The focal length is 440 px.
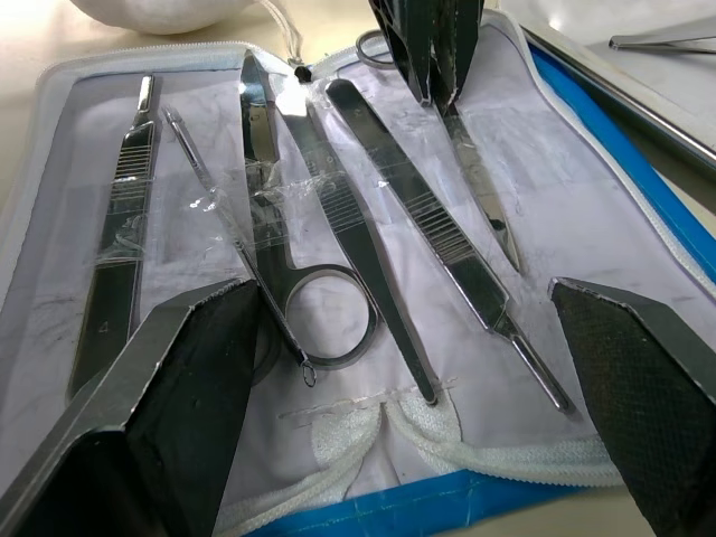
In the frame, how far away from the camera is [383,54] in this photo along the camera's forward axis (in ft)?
0.551

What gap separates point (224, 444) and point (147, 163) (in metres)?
0.096

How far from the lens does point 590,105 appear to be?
15.0 cm

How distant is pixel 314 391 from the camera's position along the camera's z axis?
9.7 cm

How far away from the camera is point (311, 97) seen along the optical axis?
0.155 metres

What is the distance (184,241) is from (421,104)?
8.8cm

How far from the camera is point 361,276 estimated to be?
111 mm

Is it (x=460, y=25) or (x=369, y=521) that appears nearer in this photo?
(x=369, y=521)

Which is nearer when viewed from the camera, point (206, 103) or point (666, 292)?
point (666, 292)

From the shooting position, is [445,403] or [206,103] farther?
[206,103]

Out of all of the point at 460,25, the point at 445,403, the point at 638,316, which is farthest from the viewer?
the point at 460,25

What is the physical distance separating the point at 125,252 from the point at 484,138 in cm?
11.0

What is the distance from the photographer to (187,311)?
0.070 m

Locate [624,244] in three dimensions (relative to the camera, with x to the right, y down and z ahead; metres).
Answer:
(0.068, -0.005, 0.112)

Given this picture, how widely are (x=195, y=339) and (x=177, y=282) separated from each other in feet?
0.152

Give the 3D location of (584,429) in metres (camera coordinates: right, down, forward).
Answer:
(0.045, 0.032, 0.088)

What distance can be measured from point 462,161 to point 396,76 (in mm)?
50

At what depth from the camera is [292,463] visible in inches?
3.44

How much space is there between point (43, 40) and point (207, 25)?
3.45 inches

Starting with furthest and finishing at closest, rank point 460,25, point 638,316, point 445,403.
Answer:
point 460,25, point 445,403, point 638,316

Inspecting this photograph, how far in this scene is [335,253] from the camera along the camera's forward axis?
11.7 centimetres

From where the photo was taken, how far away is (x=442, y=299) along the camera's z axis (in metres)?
0.108

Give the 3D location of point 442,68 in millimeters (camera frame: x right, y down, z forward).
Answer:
(28, -64, 143)
